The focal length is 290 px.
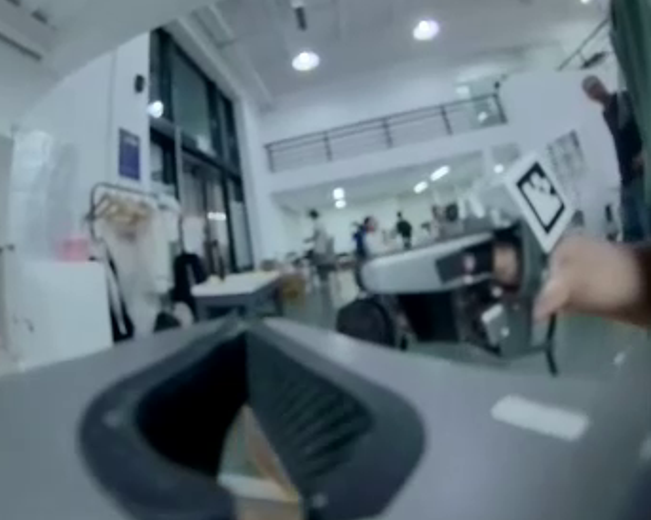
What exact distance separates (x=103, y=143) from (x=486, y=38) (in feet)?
27.479

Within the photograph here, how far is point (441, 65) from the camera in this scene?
6158mm

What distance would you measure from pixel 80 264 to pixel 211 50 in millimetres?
4855

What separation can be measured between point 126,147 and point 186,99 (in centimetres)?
259.4

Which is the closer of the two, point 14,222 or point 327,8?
point 14,222

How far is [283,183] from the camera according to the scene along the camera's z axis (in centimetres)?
663.7

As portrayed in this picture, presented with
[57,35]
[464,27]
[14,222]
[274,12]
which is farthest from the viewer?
[464,27]

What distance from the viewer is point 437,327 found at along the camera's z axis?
268mm

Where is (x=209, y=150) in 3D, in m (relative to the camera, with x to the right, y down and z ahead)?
(-1.828, -1.730, 4.088)

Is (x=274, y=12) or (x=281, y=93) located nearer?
(x=274, y=12)

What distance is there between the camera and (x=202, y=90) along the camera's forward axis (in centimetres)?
434.5

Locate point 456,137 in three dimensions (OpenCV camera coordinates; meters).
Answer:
(3.240, -2.694, 6.424)

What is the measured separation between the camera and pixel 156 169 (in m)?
2.874

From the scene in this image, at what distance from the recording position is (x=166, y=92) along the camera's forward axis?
118.73 inches

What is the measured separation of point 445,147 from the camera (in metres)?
6.467

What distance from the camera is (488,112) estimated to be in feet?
20.745

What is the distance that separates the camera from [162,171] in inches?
117.50

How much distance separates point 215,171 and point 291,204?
2.999 m

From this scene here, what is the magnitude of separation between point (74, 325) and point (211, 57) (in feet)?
16.440

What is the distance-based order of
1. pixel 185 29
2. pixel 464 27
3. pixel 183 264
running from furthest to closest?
pixel 464 27 → pixel 185 29 → pixel 183 264

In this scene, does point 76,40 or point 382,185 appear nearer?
point 76,40

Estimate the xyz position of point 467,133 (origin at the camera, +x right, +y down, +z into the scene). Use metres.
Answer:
(3.542, -2.771, 6.398)

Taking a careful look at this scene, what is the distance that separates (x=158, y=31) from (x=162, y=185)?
100.34 inches
